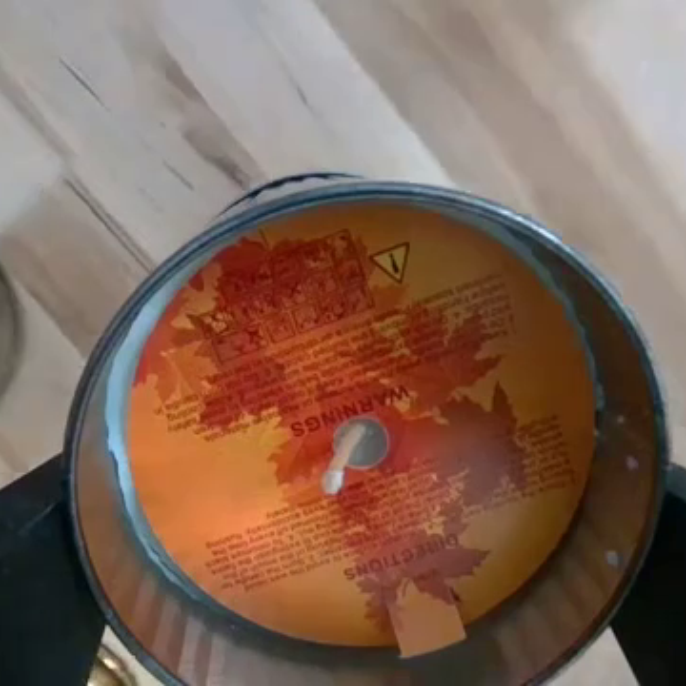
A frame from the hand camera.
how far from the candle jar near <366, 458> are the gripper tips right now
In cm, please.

1.9 cm.

